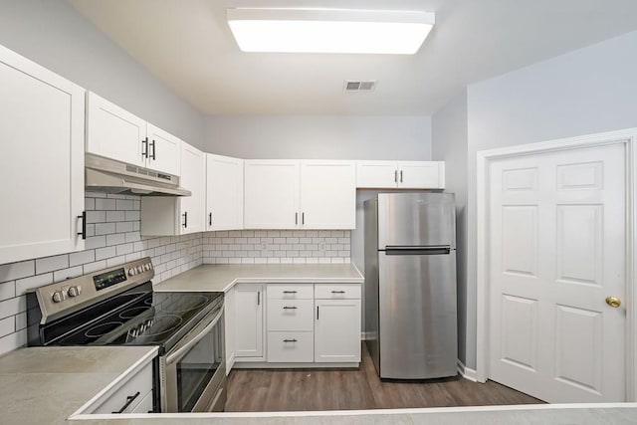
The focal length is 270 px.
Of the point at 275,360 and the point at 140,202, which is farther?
the point at 275,360

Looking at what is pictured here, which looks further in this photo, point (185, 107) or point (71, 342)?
point (185, 107)

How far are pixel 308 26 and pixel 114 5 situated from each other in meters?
1.10

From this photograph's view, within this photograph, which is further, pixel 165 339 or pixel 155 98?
pixel 155 98

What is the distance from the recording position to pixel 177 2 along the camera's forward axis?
155cm

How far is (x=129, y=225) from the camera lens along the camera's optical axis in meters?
2.06

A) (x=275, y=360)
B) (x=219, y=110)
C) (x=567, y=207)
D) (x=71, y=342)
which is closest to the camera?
(x=71, y=342)

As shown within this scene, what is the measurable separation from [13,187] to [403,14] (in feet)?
6.52

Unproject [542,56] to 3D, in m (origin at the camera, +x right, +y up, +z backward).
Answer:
(1.74, 1.21, -2.12)

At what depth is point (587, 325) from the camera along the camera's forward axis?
2.03 m

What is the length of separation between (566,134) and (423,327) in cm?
195

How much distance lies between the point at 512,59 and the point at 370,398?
297cm

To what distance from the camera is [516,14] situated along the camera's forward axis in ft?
5.44

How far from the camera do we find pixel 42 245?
103 cm

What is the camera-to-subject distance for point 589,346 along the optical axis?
6.64 ft

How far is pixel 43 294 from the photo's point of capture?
1.31 metres

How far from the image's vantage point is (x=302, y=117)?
3.32 meters

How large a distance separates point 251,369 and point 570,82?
3662 mm

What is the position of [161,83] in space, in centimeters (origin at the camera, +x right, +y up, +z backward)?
(-141, 116, -246)

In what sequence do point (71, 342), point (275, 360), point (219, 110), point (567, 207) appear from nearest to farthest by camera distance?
point (71, 342), point (567, 207), point (275, 360), point (219, 110)

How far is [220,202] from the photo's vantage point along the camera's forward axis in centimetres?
276

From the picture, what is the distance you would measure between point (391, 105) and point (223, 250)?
2.56 meters

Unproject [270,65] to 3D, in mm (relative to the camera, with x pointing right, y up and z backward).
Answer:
(-384, 1172, -2180)
